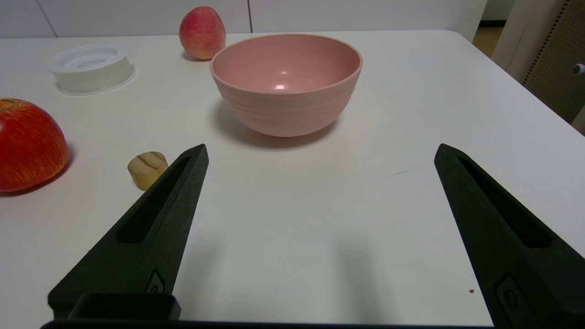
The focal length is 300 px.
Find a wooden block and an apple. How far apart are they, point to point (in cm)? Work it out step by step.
Wooden block: pixel (147, 168), depth ≈ 25.6 cm
Apple: pixel (28, 143), depth ≈ 24.9 cm
Difference across the image ≈ 10.0 cm
Depth difference = 25.6 − 24.9 = 0.7 cm
Distance = √(difference across the image² + depth difference²) = √(10.0² + 0.7²) = 10.0 cm
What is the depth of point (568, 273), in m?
0.064
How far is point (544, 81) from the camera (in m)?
1.306
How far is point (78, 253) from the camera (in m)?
0.220
